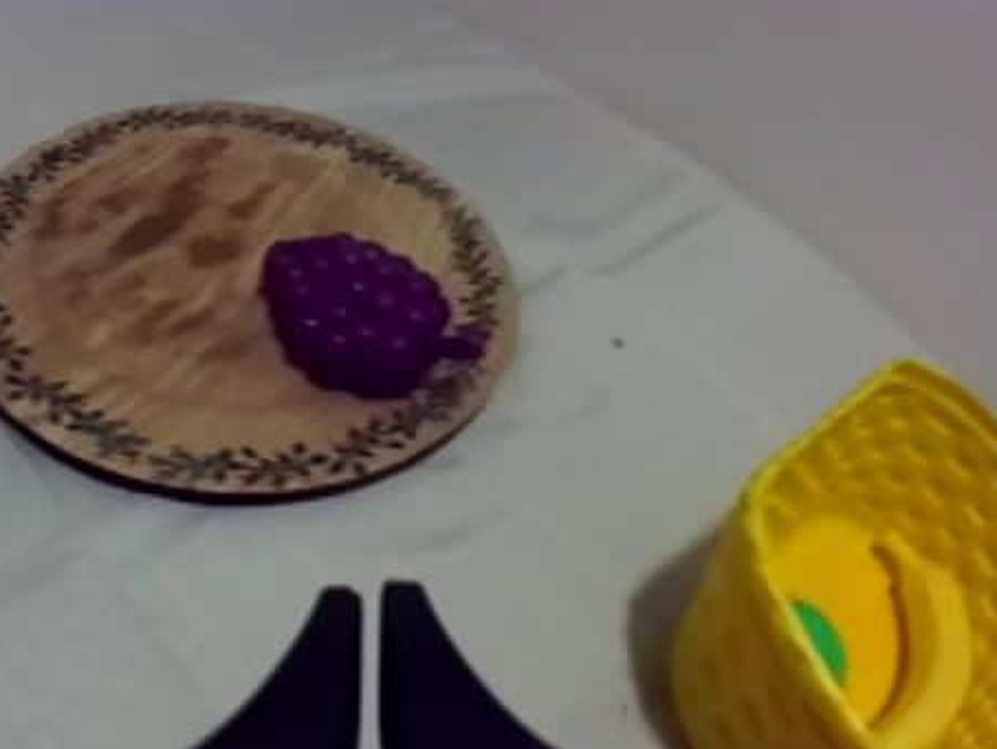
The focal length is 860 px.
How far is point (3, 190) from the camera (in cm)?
42.7
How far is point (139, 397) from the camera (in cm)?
36.8
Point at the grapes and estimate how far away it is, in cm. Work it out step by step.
Position in the image: (357, 313)
Endpoints: (301, 370), (414, 266)
Apparent span = sqrt((414 - 301)**2 + (370 - 266)**2) = 154 px
Physical span ~ 7.1 cm
Distance from the camera = focal length * physical span / apparent span = 860 * 7.1 / 154 = 39.6 cm
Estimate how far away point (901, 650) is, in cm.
37.1
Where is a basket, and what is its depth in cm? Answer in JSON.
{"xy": [744, 664], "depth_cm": 27.3}
